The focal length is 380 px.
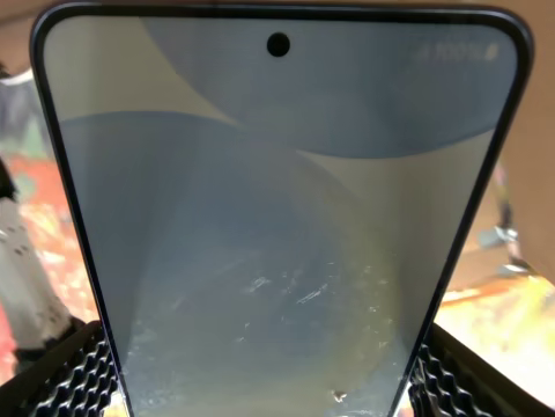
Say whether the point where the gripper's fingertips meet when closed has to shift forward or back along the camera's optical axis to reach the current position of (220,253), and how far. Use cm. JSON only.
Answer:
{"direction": "back", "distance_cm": 1.9}

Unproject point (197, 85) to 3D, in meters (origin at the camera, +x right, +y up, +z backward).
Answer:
(-0.013, 0.020, -0.060)

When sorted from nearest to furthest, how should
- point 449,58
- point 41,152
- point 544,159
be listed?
1. point 449,58
2. point 544,159
3. point 41,152

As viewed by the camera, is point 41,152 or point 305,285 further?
point 41,152

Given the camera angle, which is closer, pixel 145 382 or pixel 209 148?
pixel 209 148

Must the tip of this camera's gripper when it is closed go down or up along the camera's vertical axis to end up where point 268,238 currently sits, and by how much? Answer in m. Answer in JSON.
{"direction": "up", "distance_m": 0.028}

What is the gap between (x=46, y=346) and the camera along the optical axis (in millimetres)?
457

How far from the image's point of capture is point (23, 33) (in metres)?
0.433

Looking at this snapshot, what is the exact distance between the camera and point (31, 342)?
0.452 metres

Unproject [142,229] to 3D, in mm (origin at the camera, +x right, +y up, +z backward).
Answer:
(-27, -4, -73)

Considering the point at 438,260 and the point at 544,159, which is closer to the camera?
the point at 438,260

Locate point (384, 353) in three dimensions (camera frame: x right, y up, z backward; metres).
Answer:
(0.025, -0.035, -0.092)

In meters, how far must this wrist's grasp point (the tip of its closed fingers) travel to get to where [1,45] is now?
0.537

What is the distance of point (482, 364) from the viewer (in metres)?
0.077

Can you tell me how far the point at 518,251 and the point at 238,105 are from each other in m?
1.105

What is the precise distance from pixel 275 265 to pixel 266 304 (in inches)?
0.42

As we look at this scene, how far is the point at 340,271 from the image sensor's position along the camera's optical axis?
79 millimetres

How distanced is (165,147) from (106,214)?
1.9cm

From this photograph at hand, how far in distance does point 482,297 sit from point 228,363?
1.111m

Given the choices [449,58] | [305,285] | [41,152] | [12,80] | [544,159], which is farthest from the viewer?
[41,152]

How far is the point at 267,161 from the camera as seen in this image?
0.219 feet

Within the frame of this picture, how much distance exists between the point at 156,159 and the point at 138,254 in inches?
0.86

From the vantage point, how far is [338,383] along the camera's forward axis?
0.097 m

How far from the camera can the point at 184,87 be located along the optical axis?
0.196 feet

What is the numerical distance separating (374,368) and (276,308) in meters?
0.031

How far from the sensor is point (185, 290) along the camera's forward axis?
8.1 cm

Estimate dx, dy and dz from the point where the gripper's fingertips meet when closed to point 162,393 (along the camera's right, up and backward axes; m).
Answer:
(-0.023, -0.015, -0.002)
